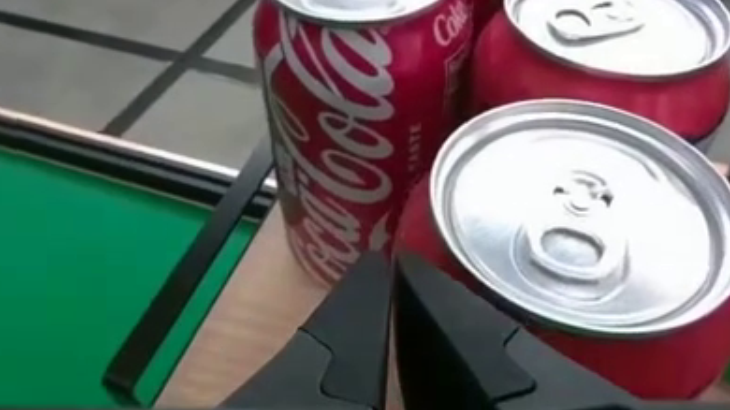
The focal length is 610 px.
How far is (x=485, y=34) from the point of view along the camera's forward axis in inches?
6.08

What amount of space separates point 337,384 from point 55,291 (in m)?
0.411

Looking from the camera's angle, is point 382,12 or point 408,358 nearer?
point 408,358

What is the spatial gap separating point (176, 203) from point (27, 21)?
6.881 feet

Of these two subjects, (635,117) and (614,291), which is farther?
(635,117)

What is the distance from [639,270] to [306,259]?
14.5 cm

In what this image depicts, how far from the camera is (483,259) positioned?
10.0cm

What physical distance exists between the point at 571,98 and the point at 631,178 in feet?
0.102

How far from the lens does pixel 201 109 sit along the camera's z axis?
180.8 cm

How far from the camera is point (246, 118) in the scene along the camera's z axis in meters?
1.775

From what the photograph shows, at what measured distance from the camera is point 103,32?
207.3 centimetres

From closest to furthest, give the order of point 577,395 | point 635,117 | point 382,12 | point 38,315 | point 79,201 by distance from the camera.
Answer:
point 577,395 < point 635,117 < point 382,12 < point 38,315 < point 79,201

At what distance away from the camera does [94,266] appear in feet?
1.397

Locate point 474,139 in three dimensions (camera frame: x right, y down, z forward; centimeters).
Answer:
(2.1, -1.3, 11.7)

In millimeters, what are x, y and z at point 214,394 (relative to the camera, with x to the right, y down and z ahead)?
(-52, 65, 212)

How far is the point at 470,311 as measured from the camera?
8.1 cm

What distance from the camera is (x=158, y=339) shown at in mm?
189

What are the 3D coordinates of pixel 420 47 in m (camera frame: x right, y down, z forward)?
(0.014, -0.040, 0.153)

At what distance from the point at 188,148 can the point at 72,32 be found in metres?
0.797

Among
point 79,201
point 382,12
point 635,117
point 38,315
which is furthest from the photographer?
point 79,201

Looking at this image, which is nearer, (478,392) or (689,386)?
(478,392)

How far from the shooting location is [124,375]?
0.181 metres

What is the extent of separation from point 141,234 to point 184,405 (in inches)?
10.33
